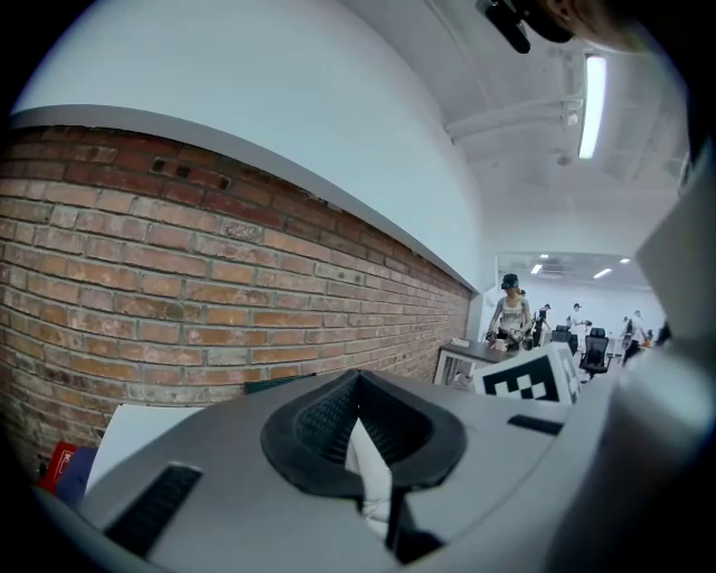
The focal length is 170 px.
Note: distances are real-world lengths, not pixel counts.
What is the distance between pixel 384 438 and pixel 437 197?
1199mm

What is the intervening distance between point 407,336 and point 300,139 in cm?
110.4

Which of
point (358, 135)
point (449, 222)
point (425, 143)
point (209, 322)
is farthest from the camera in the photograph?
point (449, 222)

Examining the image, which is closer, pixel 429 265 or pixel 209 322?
pixel 209 322

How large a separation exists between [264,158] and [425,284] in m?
1.162

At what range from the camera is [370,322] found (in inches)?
31.04

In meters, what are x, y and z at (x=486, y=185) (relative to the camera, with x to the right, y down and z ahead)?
(2.194, -1.747, 2.237)

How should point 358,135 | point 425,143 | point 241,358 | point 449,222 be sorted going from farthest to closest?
point 449,222 > point 425,143 > point 358,135 > point 241,358

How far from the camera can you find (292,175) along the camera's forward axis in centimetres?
39.9

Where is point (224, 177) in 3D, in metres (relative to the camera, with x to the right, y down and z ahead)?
(-0.368, -0.300, 0.342)

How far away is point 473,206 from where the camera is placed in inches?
73.20

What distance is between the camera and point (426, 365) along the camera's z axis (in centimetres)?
133.7

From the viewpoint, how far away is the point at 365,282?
29.35 inches

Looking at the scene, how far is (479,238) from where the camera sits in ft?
6.968

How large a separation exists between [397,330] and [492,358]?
1.043 meters

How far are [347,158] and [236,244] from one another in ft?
1.372

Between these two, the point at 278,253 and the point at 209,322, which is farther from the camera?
the point at 278,253

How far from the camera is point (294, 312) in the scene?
527 millimetres

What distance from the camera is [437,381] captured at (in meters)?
1.488

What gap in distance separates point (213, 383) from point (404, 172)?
41.81 inches

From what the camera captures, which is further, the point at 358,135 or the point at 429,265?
the point at 429,265

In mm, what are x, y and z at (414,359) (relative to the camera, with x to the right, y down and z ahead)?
(414, 541, 1157)

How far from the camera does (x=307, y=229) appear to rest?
53.8cm
